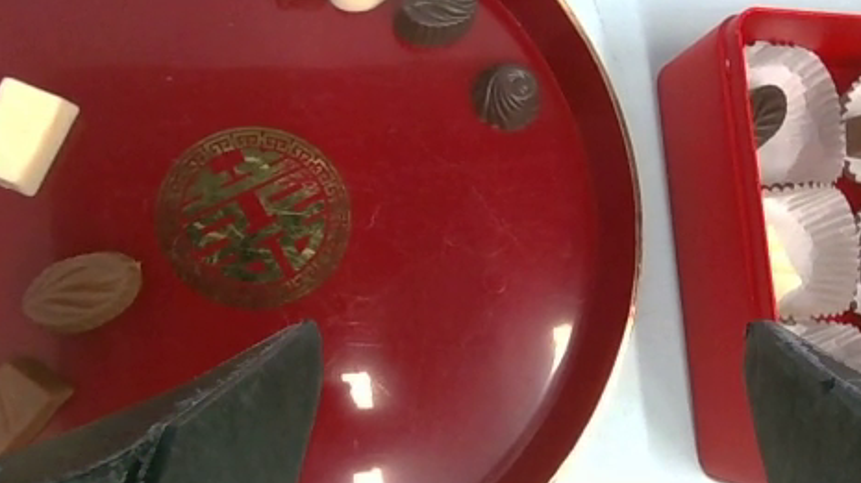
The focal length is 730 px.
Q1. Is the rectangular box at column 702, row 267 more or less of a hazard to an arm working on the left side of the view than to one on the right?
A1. less

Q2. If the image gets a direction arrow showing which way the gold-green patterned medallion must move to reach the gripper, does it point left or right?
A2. right

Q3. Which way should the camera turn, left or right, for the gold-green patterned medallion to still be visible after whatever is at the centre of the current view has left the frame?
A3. left

